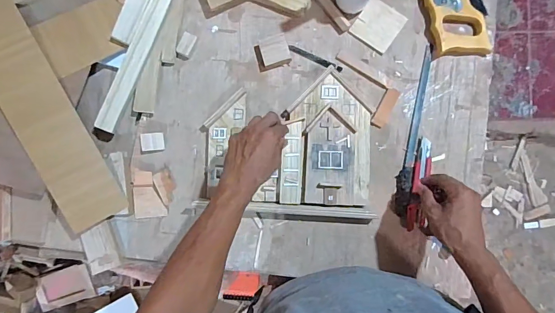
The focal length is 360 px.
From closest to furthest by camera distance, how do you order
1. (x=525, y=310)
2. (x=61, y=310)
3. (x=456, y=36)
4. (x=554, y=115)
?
1. (x=525, y=310)
2. (x=456, y=36)
3. (x=554, y=115)
4. (x=61, y=310)

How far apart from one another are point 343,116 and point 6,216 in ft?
2.057

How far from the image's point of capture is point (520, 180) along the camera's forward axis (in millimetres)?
1320

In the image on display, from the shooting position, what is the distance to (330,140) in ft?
2.084

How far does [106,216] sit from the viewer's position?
2.161 feet

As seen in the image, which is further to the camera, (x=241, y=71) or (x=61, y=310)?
(x=61, y=310)

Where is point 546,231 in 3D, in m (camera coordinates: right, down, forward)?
(0.977, 0.274, 1.317)

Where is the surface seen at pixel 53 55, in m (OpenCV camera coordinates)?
(-0.389, -0.176, 0.630)

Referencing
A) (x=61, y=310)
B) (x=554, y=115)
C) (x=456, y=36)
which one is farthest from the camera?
(x=61, y=310)

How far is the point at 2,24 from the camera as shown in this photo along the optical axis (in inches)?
24.21

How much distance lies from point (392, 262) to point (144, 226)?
1.515 ft

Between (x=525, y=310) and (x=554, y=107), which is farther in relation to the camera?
(x=554, y=107)

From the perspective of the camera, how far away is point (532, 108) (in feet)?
4.017

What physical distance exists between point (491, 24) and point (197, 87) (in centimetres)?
55.3

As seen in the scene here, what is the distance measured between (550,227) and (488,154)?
34.7 cm

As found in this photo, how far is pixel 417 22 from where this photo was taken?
669 mm

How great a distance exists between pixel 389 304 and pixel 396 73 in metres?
0.432

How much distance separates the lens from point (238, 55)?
0.687 m

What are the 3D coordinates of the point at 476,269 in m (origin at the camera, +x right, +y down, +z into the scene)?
(0.252, 0.143, 0.460)

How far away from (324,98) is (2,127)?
0.560 m

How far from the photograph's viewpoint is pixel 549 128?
48.31 inches

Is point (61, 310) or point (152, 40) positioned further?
point (61, 310)

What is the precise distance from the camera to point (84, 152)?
64.4 cm
